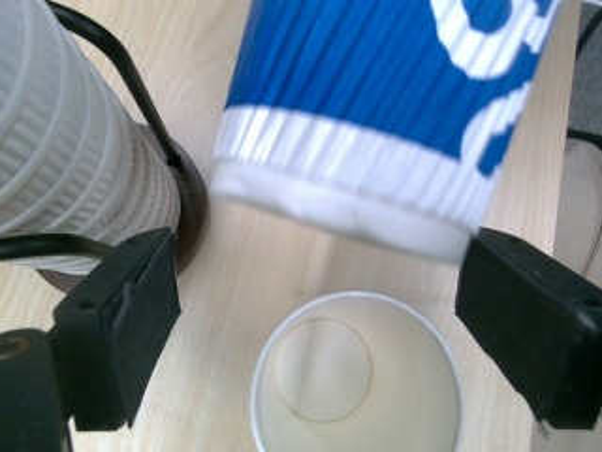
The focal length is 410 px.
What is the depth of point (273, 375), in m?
0.23
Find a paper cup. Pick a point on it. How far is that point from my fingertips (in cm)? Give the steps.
Where the fingertips would meet: pixel (313, 252), depth ≈ 11.4 cm
Paper cup: pixel (379, 91), depth ≈ 6.5 cm
Forward = object depth - fingertip depth = 6.5 - 11.4 = -4.9 cm
Right of the fingertips ≈ 0.6 cm
Down from the fingertips ≈ -2.9 cm
Straight-line distance = √(forward² + right² + down²) = √((-4.9)² + 0.6² + (-2.9)²) = 5.7 cm
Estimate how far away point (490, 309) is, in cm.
8.8
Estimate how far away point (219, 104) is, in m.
0.27
